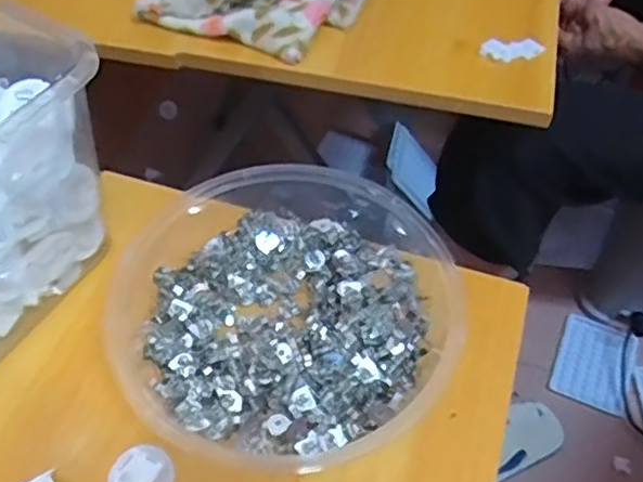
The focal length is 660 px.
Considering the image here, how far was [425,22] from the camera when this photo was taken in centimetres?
56.3

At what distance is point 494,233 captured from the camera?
0.611m

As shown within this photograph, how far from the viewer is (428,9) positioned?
1.877 ft

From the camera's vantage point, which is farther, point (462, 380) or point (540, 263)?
point (540, 263)

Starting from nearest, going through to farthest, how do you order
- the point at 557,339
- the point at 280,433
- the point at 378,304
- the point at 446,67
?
the point at 280,433
the point at 378,304
the point at 446,67
the point at 557,339

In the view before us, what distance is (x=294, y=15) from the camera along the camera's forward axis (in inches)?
20.75

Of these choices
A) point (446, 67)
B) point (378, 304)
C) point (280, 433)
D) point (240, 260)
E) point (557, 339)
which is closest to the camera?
point (280, 433)

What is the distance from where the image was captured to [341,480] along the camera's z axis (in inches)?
13.21

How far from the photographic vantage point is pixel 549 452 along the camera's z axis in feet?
2.760

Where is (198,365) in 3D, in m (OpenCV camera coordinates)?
(-0.067, 0.069, 0.362)

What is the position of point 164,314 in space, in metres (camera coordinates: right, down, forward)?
(-0.090, 0.042, 0.374)

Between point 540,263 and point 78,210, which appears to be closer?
point 78,210

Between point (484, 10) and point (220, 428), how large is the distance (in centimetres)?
41.7

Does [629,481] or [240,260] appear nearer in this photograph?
[240,260]

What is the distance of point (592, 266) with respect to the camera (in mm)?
960

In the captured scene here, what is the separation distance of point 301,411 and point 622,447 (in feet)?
2.187

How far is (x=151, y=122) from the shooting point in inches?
47.93

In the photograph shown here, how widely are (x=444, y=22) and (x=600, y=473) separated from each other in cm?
60.2

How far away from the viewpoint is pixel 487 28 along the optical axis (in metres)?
0.555

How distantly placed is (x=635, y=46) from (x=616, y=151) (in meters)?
0.161

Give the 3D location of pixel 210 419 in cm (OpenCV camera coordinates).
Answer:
(-5.7, 9.3, 34.0)

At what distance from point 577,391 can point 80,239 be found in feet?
2.388

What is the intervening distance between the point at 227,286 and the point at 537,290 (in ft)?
2.339
